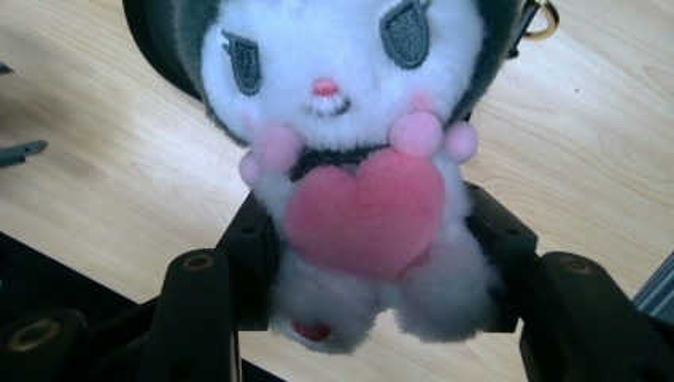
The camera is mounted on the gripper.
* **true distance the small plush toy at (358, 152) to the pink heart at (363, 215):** 0.5 inches
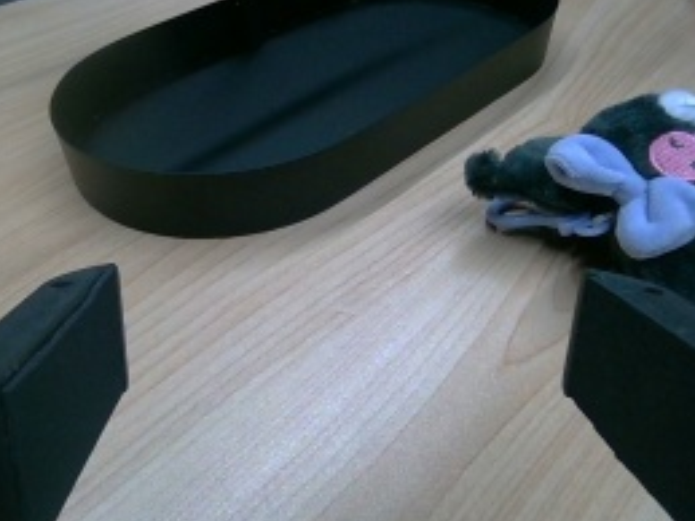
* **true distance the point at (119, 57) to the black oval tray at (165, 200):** 4.8 inches
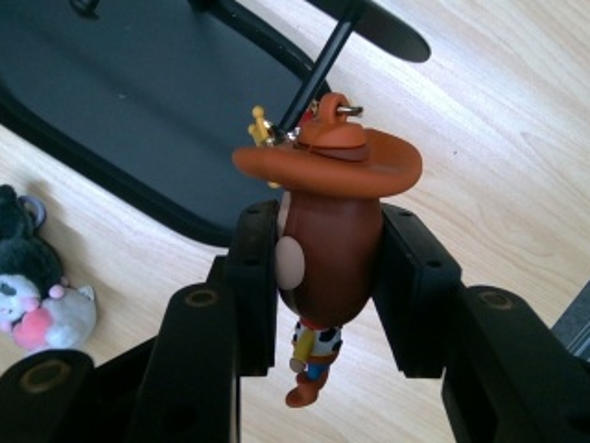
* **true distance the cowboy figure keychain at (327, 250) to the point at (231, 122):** 9.1 inches
